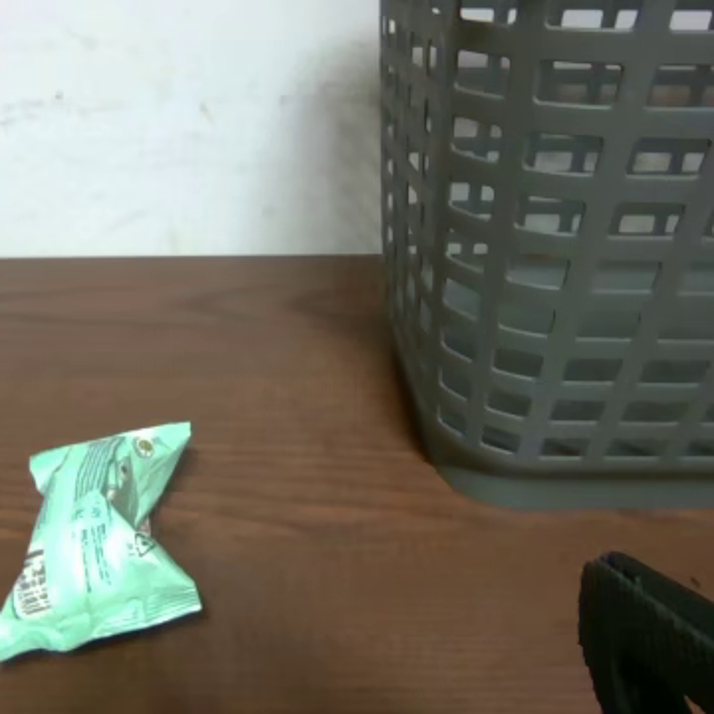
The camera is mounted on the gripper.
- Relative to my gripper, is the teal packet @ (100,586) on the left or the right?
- left
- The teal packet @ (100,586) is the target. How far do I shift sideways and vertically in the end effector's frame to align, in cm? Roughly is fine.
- 6cm to the left / 12cm down
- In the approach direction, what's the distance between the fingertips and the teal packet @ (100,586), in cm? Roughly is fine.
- 12cm
